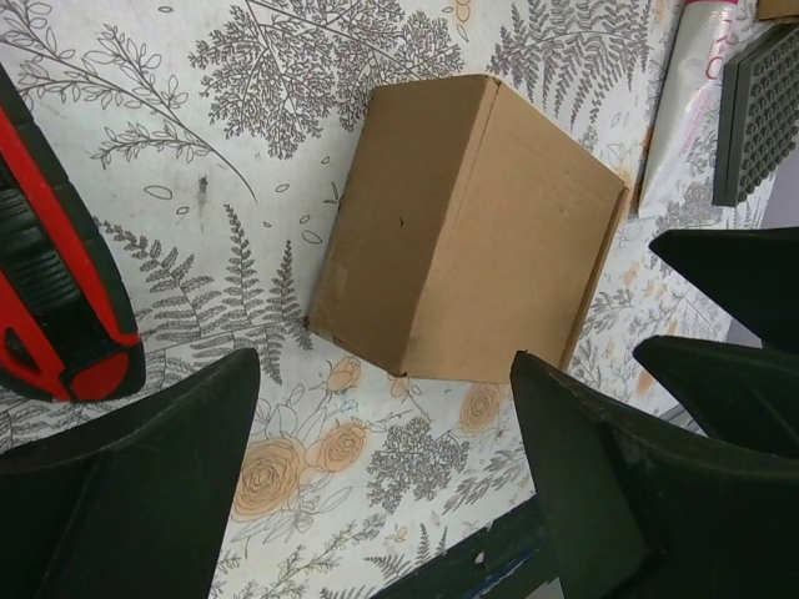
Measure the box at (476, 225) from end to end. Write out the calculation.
Real span ≈ 10.0 cm
Endpoints: (431, 377), (516, 94)
Span in pixels = √((516 − 431)² + (377 − 94)²) = 295 px
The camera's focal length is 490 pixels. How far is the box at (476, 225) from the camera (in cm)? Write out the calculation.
Distance = focal length × real span / span in pixels = 490 × 10.0 / 295 = 16.6 cm
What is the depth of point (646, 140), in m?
0.345
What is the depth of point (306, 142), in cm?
18.3
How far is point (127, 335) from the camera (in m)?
0.147
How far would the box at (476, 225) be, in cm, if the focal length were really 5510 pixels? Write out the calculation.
Distance = focal length × real span / span in pixels = 5510 × 10.0 / 295 = 186.8 cm
